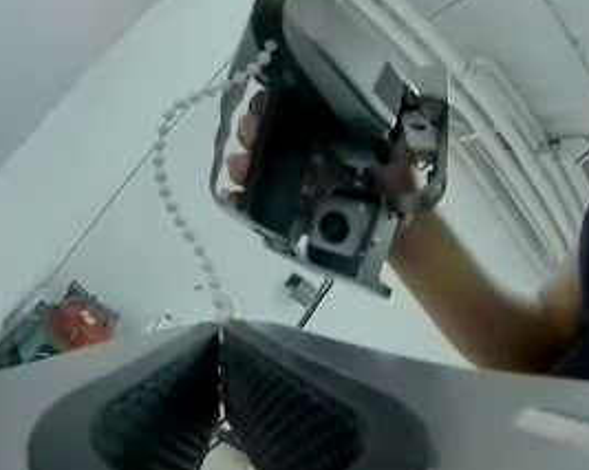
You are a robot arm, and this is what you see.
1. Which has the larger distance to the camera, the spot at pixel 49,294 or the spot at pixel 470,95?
the spot at pixel 470,95
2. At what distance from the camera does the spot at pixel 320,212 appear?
0.2 meters
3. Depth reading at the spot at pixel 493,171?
2.4 meters
